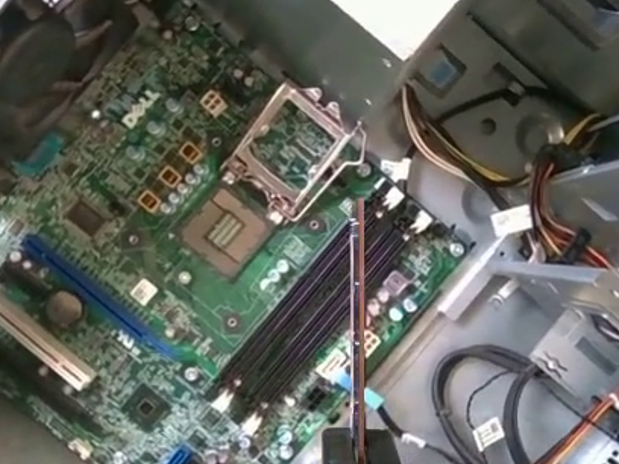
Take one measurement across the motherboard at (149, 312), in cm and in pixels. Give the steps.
Actual span ≈ 24.9 cm
Opposite edges: (47, 427), (333, 107)
Span in pixels = √((333 − 47)² + (427 − 107)²) = 429 px
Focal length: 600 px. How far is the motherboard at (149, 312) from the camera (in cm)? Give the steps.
Distance from the camera = focal length × actual span / span in pixels = 600 × 24.9 / 429 = 34.8 cm
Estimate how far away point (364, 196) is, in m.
0.352
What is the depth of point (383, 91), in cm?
25.5
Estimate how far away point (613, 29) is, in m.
0.214
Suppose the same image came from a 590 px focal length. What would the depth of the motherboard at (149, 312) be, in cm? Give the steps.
Distance from the camera = focal length × actual span / span in pixels = 590 × 24.9 / 429 = 34.2 cm
